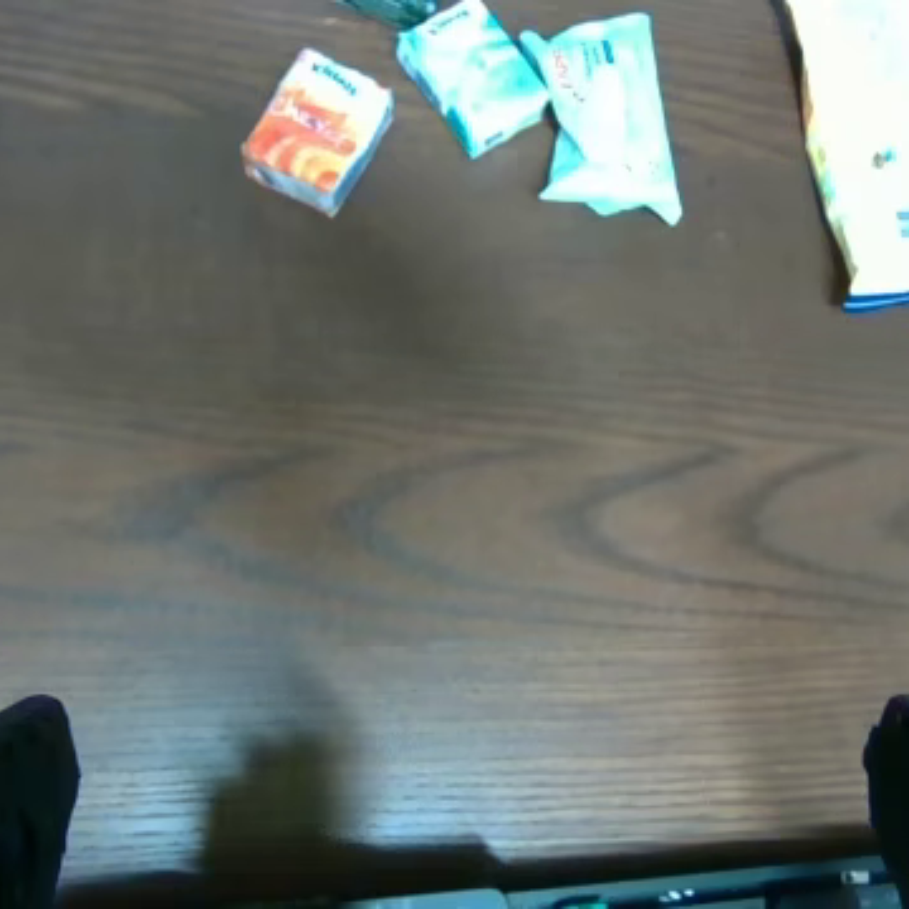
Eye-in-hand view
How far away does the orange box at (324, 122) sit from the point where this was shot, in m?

0.418 m

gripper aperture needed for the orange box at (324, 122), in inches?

2.2 in

